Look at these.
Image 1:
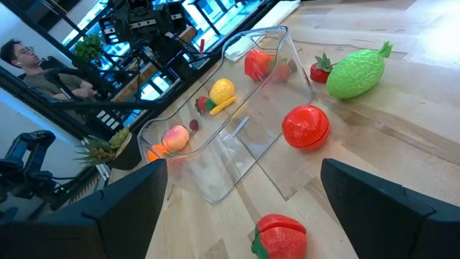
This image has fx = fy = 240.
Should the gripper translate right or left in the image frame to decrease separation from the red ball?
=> right
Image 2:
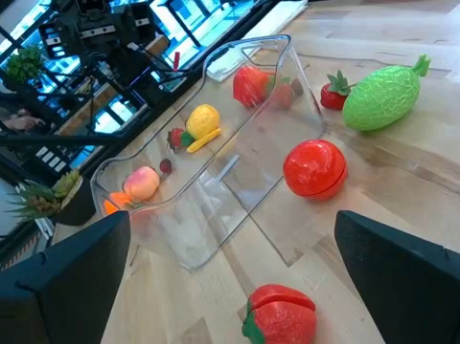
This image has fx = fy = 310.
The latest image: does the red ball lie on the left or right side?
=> right
